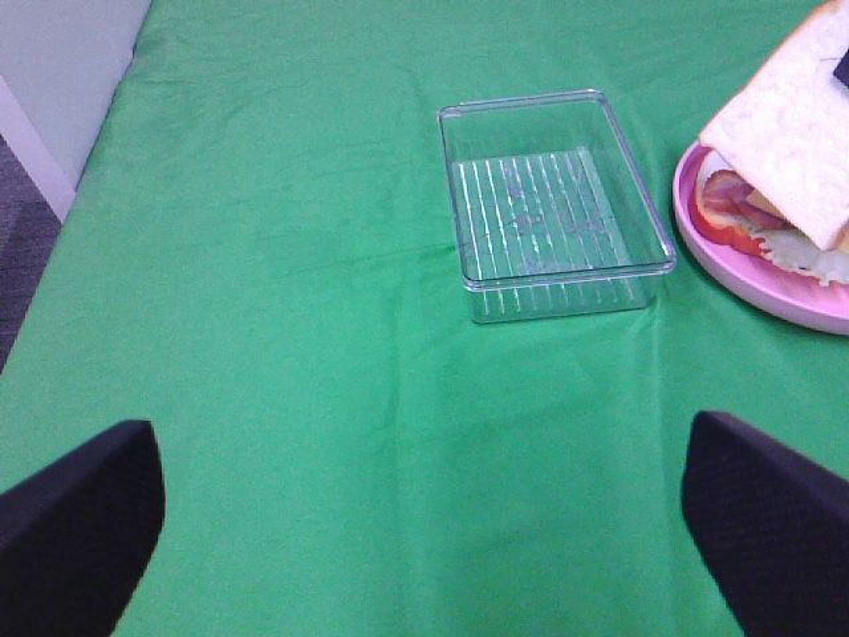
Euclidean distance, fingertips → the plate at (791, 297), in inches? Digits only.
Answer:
15.4
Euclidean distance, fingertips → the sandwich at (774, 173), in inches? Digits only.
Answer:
14.0
